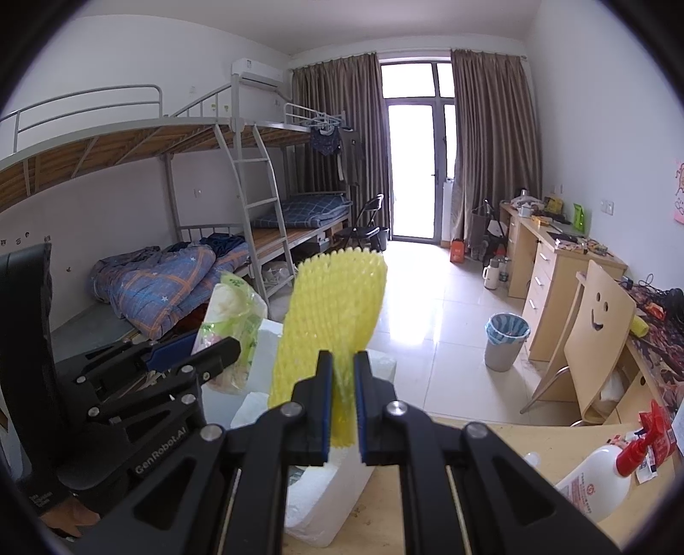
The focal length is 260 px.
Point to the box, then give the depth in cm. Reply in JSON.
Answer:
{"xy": [324, 503], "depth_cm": 12.8}

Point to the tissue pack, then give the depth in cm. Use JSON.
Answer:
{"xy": [231, 316], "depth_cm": 17.1}

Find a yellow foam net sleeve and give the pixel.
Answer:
(334, 316)

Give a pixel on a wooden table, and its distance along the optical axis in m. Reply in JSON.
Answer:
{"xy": [534, 444], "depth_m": 0.248}

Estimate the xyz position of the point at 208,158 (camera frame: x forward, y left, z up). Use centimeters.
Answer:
(224.0, 141.0, 139.8)

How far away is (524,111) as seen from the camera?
2007 mm

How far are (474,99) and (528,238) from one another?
1936 mm

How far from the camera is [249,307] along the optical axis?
17.8 centimetres

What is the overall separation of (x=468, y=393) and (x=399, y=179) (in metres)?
2.904

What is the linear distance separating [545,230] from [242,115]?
3.292 metres

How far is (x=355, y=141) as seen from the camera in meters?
2.975

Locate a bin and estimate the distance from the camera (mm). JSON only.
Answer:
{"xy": [505, 341], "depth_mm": 1194}

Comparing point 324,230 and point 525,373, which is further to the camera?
point 324,230

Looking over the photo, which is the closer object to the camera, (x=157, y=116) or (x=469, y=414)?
(x=469, y=414)

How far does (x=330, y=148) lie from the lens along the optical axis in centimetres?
239.4

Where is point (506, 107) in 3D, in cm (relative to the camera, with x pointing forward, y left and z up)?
(208.9, -196.0, 219.4)

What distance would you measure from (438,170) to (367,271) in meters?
3.481

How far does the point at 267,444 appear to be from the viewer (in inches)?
2.44

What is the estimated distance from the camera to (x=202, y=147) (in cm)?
203.1

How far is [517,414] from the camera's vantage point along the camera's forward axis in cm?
100.8

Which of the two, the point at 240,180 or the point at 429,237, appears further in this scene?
the point at 429,237

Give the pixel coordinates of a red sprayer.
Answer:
(606,474)

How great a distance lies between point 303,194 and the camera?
3.421 metres
